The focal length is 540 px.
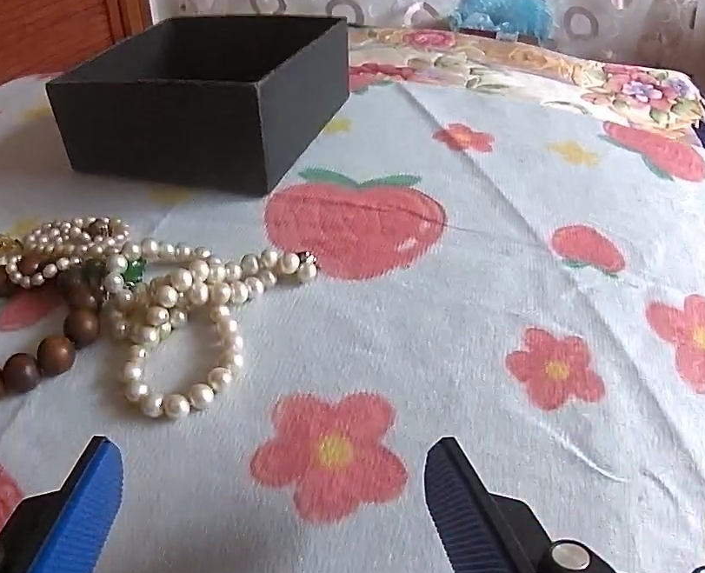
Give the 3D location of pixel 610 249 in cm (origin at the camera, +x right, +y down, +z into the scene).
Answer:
(11.8, -1.8, 22.3)

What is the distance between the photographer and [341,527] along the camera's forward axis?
132 mm

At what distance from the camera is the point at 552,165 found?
10.87 inches

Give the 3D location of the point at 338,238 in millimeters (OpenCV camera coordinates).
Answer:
(-6, -20, 223)

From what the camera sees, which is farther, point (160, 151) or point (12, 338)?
point (160, 151)

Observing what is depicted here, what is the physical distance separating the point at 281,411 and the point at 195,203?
12.6 centimetres

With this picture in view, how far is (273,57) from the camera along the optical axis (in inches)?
12.53

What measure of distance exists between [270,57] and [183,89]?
0.12m

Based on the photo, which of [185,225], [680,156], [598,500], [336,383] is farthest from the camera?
[680,156]

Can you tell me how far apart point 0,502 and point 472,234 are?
0.20 meters

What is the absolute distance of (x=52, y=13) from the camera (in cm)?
98.9

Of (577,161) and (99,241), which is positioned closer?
(99,241)

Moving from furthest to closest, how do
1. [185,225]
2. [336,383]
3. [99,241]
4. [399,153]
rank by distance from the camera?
[399,153] > [185,225] > [99,241] > [336,383]

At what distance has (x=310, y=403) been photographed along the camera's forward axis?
0.530ft

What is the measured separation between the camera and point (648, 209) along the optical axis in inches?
9.79

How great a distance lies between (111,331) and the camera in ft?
0.59

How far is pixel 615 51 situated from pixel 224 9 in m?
1.62

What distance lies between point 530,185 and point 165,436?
0.677ft

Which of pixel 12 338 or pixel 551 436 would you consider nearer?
pixel 551 436

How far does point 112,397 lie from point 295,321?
0.07m

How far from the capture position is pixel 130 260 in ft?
0.62

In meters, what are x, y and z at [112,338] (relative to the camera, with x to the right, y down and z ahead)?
(-0.086, 0.019, 0.179)

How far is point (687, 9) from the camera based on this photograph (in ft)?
5.07
